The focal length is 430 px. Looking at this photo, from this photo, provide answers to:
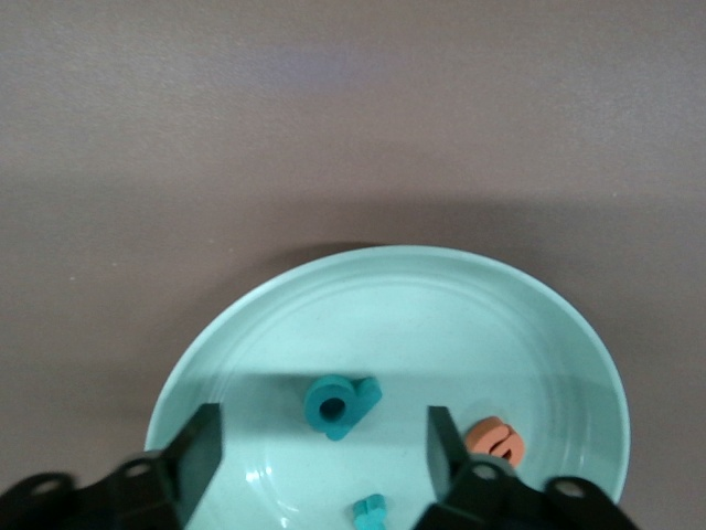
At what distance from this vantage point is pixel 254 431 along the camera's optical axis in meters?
0.183

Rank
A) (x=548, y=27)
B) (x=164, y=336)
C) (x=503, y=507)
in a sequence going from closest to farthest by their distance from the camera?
1. (x=503, y=507)
2. (x=548, y=27)
3. (x=164, y=336)

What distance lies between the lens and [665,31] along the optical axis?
0.531 ft

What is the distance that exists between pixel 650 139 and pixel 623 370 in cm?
10.3

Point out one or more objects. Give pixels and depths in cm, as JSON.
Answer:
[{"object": "green plate", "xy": [419, 298], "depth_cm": 17.1}]

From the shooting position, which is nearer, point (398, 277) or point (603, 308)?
point (398, 277)

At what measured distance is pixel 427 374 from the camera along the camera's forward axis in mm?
185

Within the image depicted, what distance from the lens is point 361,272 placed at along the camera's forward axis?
0.162 m

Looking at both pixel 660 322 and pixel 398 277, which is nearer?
pixel 398 277

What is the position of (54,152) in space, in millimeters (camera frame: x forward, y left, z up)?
(160, 114, 43)

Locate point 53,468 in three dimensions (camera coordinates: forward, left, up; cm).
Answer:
(19.2, 13.8, -9.2)

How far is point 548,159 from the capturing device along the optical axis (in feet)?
0.561

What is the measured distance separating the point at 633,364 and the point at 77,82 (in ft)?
0.853

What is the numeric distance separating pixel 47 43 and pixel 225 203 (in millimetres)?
82

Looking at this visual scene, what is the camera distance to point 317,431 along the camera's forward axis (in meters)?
0.187

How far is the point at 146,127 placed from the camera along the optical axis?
15.9cm

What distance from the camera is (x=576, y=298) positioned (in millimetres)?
187

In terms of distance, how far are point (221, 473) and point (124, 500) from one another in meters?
0.092
